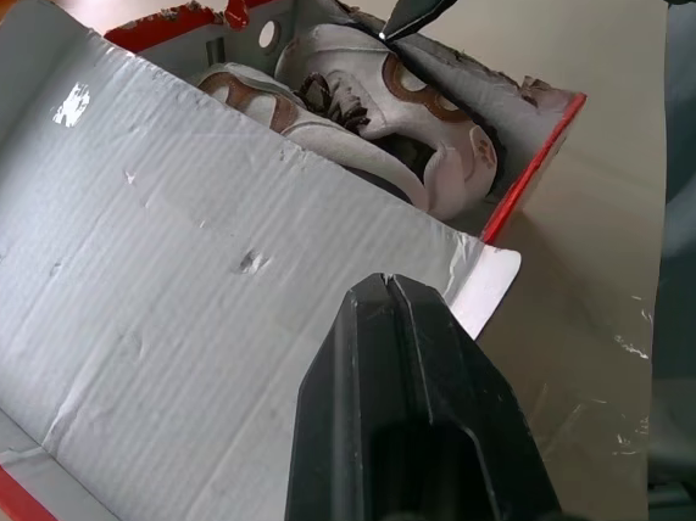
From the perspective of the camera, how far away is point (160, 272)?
155 mm

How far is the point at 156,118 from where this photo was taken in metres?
0.172

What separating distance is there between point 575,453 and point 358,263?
0.127 metres

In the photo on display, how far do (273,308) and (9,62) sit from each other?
0.138m

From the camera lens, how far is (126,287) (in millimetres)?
156

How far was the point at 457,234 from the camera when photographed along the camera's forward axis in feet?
0.473

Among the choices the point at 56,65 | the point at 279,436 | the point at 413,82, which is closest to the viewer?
the point at 279,436

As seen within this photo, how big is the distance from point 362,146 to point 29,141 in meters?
0.125

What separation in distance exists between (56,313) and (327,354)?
129 mm

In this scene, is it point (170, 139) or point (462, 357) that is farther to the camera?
point (170, 139)

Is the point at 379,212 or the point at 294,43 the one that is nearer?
the point at 379,212

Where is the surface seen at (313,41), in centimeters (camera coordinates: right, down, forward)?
(-1.9, -11.9, 26.0)

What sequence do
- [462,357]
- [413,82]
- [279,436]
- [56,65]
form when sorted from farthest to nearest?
[413,82] → [56,65] → [279,436] → [462,357]

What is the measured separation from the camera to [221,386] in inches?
5.63

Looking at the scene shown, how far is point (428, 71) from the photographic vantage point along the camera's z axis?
9.77 inches

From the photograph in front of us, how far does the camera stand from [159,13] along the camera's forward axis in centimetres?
21.4

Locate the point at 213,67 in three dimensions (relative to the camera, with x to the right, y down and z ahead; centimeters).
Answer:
(-6.2, -8.9, 22.1)

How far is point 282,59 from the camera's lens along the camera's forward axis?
0.268 m

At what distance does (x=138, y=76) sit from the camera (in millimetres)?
179

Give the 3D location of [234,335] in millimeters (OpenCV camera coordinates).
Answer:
(-35, 23, 146)

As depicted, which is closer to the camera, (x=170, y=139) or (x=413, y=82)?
(x=170, y=139)

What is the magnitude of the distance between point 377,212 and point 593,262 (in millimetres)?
170
